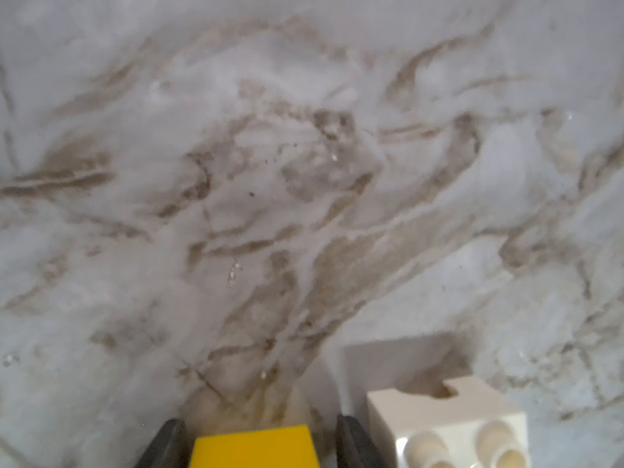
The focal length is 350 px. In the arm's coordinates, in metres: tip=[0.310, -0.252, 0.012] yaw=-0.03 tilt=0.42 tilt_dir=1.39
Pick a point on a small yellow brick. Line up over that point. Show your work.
Small yellow brick: pixel (254, 463)
Going straight down, the gripper lands at: (262, 435)
Offset right in the picture ≈ -0.003 m
Offset up in the picture ≈ 0.000 m
Picture right, in the arm's axes = (cos(yaw), sin(yaw)) = (cos(-0.03), sin(-0.03)) = (1.000, -0.030)
Picture up, in the arm's axes = (-sin(yaw), cos(yaw)) = (0.030, 1.000)
Move = offset right * picture right + offset up * picture up = -0.003 * (1.000, -0.030) + 0.000 * (0.030, 1.000) = (-0.003, 0.000) m
Target = tip + move = (0.310, -0.252) + (-0.003, 0.000) = (0.307, -0.252) m
Length of the move = sqrt((-0.003)^2 + 0.000^2) = 0.003 m
Already lined up (within 0.02 m)? 0.003 < 0.02, so yes
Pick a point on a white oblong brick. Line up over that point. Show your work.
White oblong brick: pixel (464, 442)
Going straight down, the gripper lands at: (262, 435)
Offset right in the picture ≈ 0.049 m
Offset up in the picture ≈ 0.004 m
Picture right, in the arm's axes = (cos(yaw), sin(yaw)) = (cos(-0.03), sin(-0.03)) = (1.000, -0.030)
Picture up, in the arm's axes = (-sin(yaw), cos(yaw)) = (0.030, 1.000)
Move = offset right * picture right + offset up * picture up = 0.049 * (1.000, -0.030) + 0.004 * (0.030, 1.000) = (0.049, 0.003) m
Target = tip + move = (0.310, -0.252) + (0.049, 0.003) = (0.359, -0.249) m
Length of the move = sqrt(0.049^2 + 0.003^2) = 0.049 m
Already lined up (within 0.02 m)? 0.049 >= 0.02, so no
